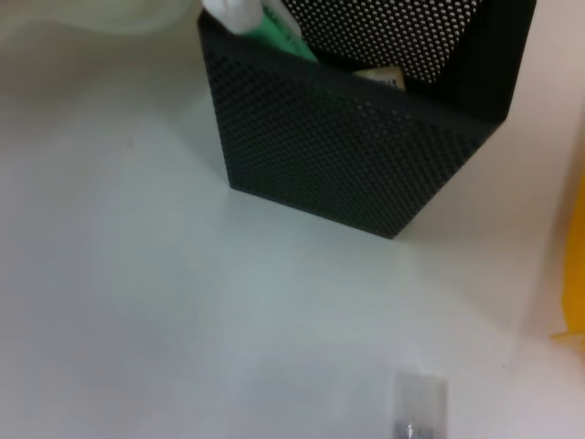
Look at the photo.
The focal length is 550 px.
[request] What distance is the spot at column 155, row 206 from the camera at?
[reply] About 0.227 meters from the camera.
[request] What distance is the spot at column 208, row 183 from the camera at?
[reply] About 0.230 meters from the camera.
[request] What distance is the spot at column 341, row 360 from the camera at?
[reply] About 0.213 meters from the camera.
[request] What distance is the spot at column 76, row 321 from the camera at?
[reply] About 0.213 meters from the camera.
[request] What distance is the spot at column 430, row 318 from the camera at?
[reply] About 0.219 meters from the camera.
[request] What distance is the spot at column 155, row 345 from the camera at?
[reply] About 0.212 meters from the camera.
